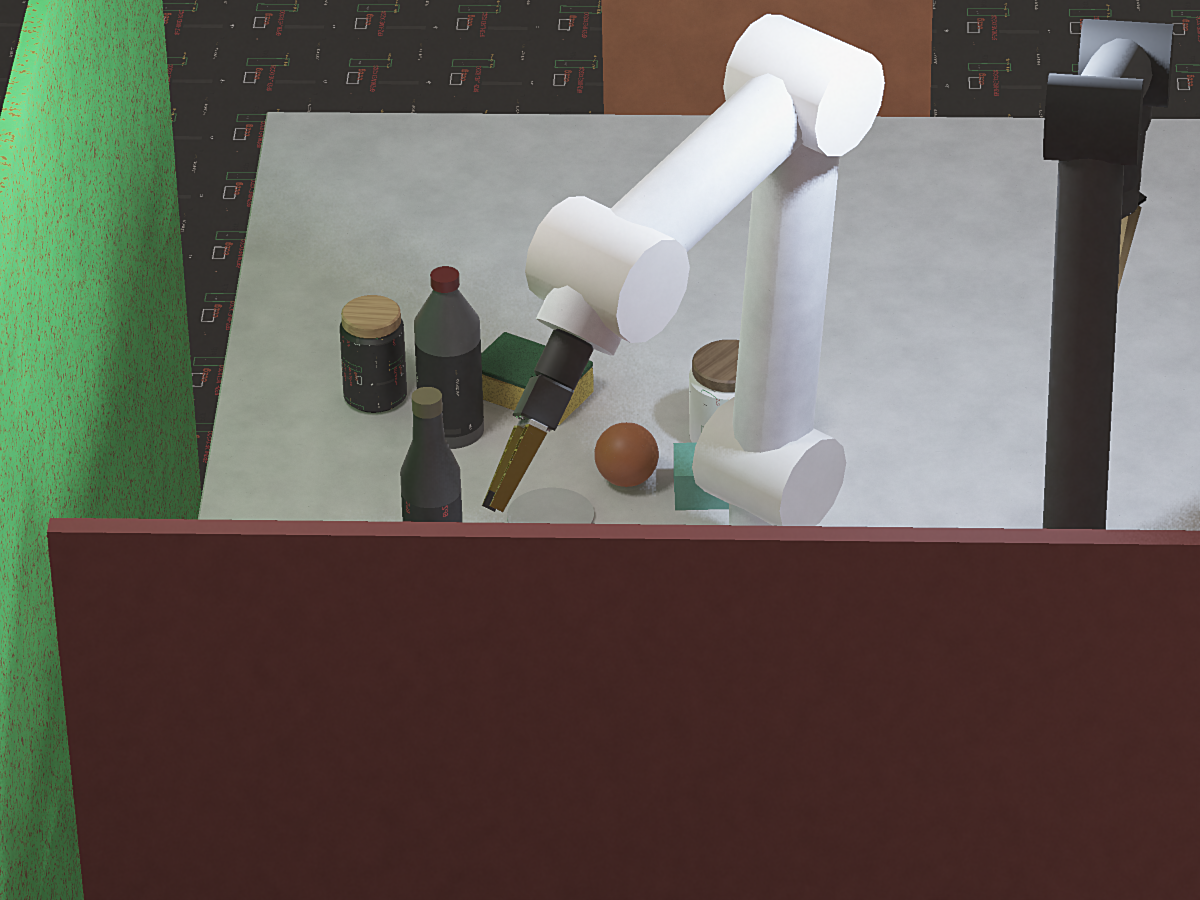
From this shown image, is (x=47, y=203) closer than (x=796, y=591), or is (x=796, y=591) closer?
(x=796, y=591)

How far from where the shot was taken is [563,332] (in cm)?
493.7

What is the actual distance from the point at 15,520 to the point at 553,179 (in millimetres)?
1157

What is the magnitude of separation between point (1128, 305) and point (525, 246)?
2.181 feet

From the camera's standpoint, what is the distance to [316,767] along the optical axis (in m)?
4.653

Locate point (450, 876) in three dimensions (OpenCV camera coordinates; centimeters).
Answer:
(-13.2, 37.7, 472.1)

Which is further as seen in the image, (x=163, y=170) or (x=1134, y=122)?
(x=163, y=170)

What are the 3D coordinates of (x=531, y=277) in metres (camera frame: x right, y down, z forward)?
(-0.064, -0.160, 4.954)

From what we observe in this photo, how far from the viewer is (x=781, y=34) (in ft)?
16.570

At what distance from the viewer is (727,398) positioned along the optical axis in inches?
216.37

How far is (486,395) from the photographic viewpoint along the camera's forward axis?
563.2cm

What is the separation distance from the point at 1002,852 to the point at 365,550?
635 millimetres

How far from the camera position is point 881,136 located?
19.795 ft

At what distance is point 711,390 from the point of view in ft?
18.048

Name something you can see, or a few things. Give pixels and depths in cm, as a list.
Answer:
- bottle [451,357]: 550.2 cm
- jar [373,354]: 557.4 cm

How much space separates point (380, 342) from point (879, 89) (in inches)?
29.02

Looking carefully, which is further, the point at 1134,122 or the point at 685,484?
the point at 685,484

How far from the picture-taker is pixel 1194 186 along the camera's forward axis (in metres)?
5.940
